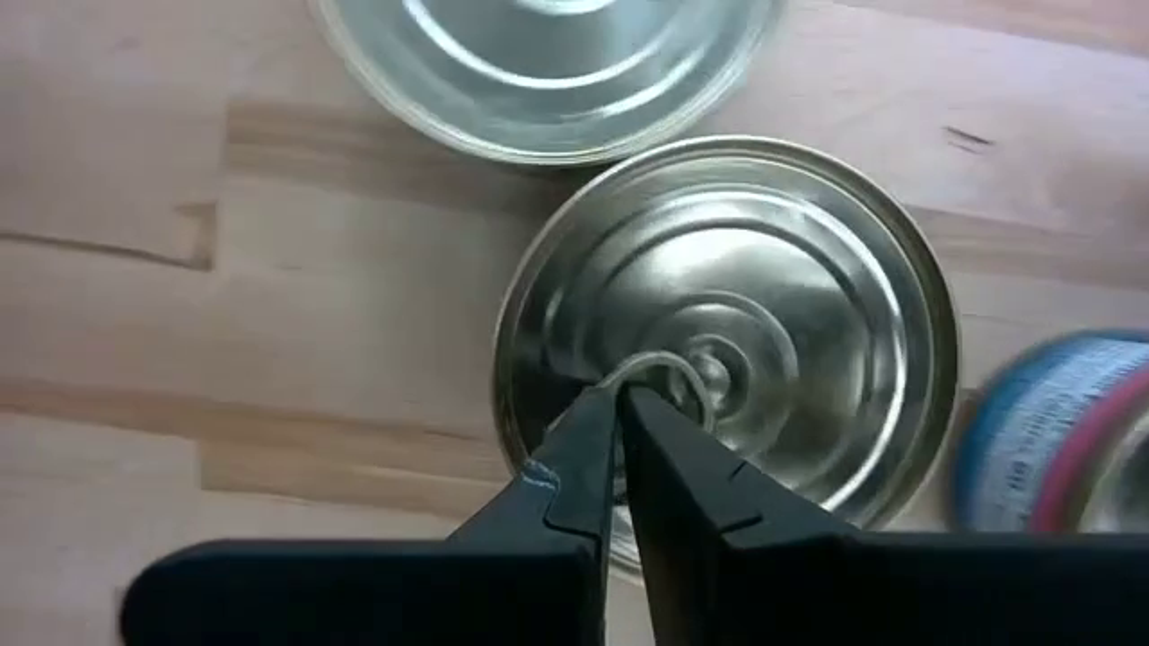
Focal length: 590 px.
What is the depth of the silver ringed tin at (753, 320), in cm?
12.6
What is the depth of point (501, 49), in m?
0.14
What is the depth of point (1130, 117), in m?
0.14
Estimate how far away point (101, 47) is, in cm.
13.6
